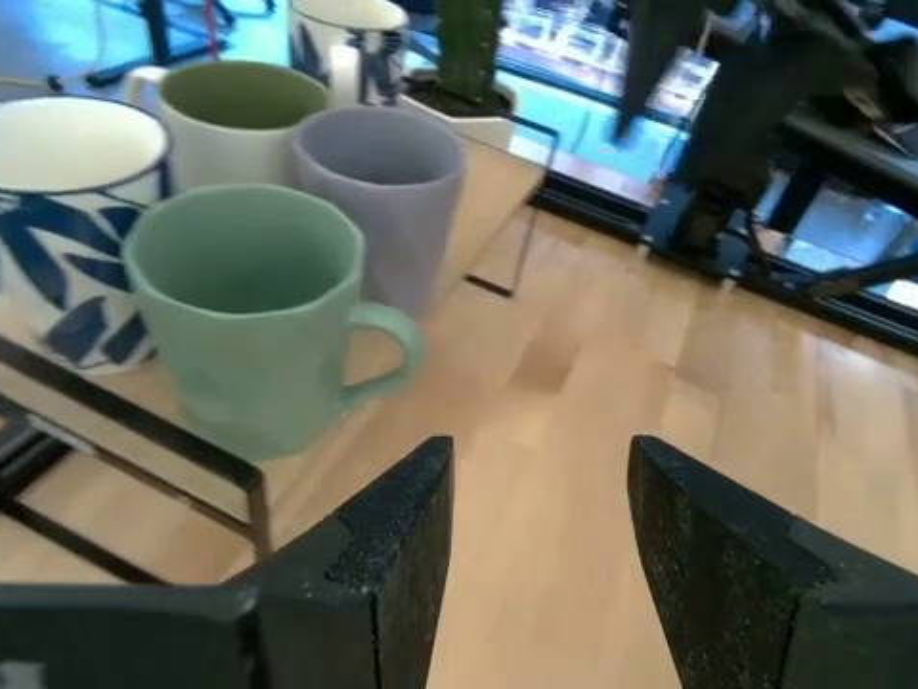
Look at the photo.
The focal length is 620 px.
A grasp on the teal green ceramic mug at x=243, y=255 requires a jaw opening of about 9 centimeters.
Taking depth into account, the white handle at x=142, y=77 and the teal green ceramic mug at x=243, y=255 are 17 centimeters apart.
Measured from the camera, the farther of the teal green ceramic mug at x=243, y=255 and the white mug at x=236, y=104 is the white mug.
